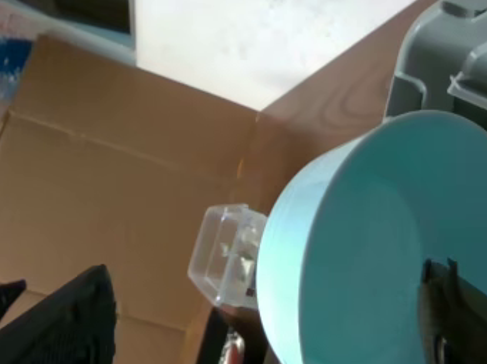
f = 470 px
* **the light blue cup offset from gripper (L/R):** right by 5.0 centimeters
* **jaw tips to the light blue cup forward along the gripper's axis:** 5.5 centimeters
